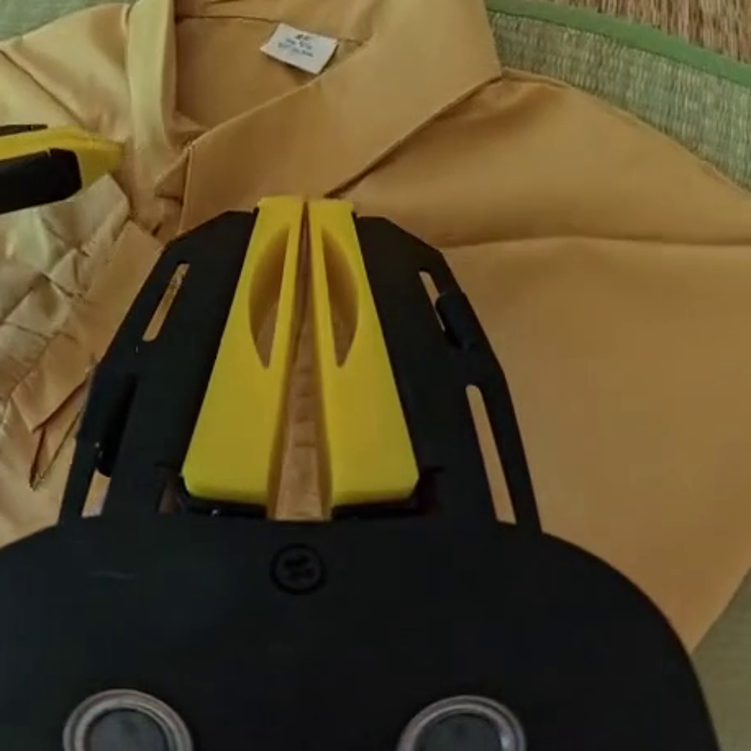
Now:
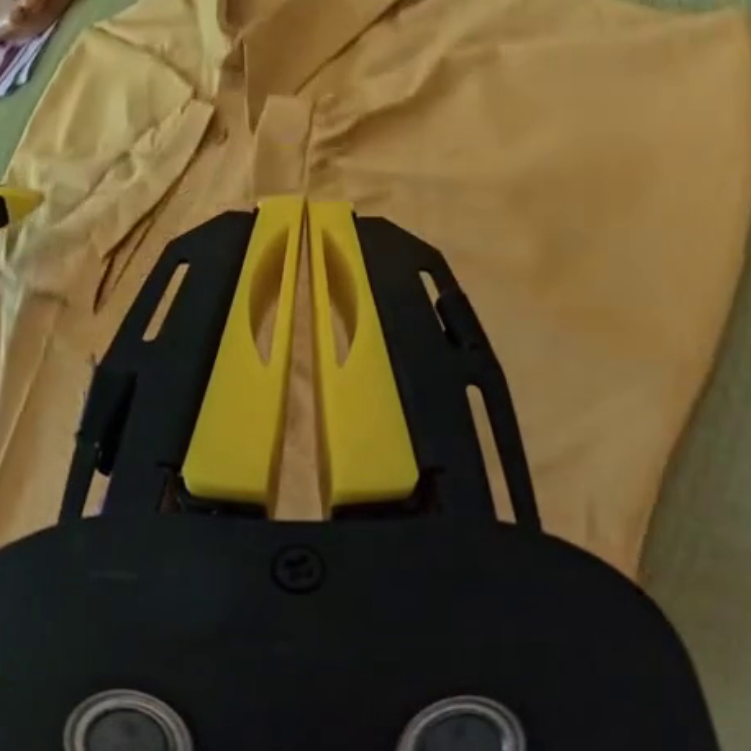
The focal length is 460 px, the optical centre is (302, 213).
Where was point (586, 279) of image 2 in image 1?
[647, 506]
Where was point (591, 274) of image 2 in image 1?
[653, 500]
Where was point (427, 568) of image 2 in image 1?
on the gripper
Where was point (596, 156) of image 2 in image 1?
[684, 365]
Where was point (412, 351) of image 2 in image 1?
on the gripper
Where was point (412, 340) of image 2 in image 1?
on the gripper
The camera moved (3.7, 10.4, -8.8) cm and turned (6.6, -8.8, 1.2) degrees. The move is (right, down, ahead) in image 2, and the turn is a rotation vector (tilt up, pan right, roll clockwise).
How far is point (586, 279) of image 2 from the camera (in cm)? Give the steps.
Match in image 1: (647, 506)
Lens distortion: too large to triangulate
Depth ≈ 18.8 cm
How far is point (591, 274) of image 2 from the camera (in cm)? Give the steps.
Match in image 1: (653, 500)
Lens distortion: too large to triangulate
Depth ≈ 18.7 cm
